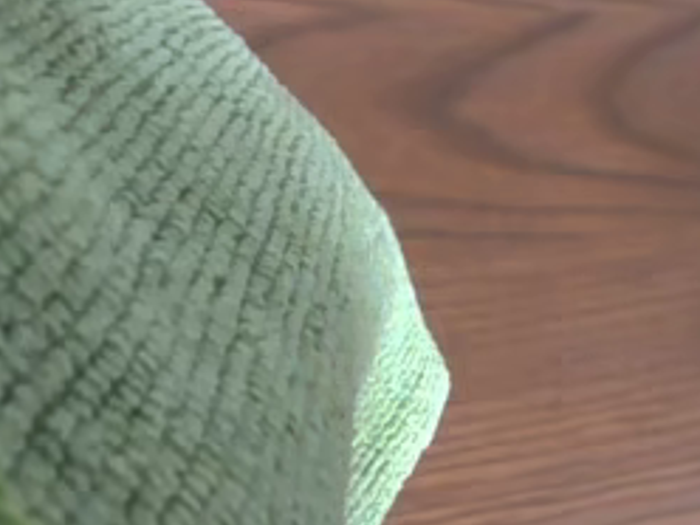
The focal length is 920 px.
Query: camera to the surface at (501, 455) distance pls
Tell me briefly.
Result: 36 cm or so.
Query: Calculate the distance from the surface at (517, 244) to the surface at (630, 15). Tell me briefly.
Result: Around 13 cm.
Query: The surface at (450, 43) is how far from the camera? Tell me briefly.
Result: Approximately 38 cm.
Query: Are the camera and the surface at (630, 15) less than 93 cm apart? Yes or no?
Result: Yes.
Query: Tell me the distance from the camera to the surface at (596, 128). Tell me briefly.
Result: Approximately 41 cm.
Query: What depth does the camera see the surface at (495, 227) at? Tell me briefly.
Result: It's roughly 38 cm from the lens.
